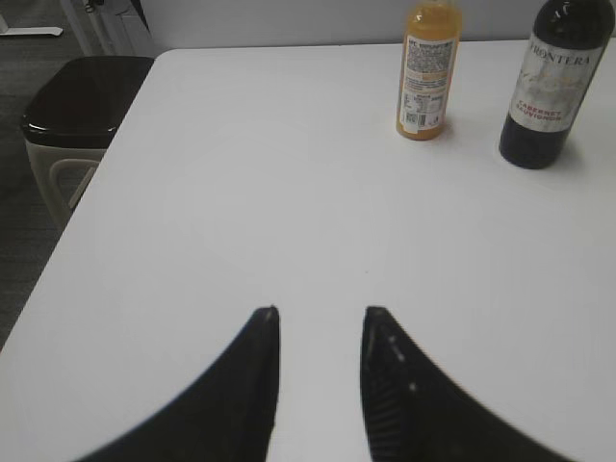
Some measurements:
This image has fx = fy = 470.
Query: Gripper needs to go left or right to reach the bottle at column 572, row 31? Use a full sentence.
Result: Relative to my fingers, the bottle at column 572, row 31 is on my right.
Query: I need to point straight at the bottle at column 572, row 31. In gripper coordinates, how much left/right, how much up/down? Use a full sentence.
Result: To line the gripper up with the bottle at column 572, row 31 in its own frame, it should move 18.5 centimeters right and 7.7 centimeters up.
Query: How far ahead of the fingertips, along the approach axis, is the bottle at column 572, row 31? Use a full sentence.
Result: Along the gripper's pointing direction, the bottle at column 572, row 31 lies ahead of the fingertips by 26.9 centimeters.
